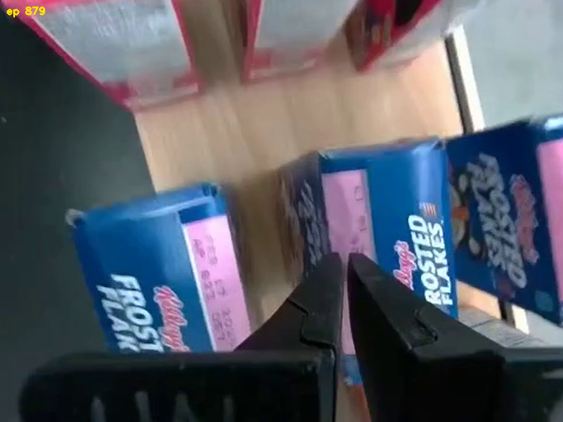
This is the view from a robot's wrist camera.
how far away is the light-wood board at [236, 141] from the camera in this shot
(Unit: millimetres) 227 mm
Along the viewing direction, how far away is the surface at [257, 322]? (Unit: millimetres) 234 mm
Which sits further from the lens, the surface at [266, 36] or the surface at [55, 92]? the surface at [55, 92]
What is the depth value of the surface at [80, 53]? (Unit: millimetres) 130 mm
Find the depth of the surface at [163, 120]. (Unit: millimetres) 222 mm
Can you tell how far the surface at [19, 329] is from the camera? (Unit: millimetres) 263 mm
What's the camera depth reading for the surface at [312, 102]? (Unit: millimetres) 230 mm
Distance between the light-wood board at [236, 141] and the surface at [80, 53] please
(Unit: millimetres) 105 mm
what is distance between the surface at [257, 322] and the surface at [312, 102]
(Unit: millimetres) 137 mm
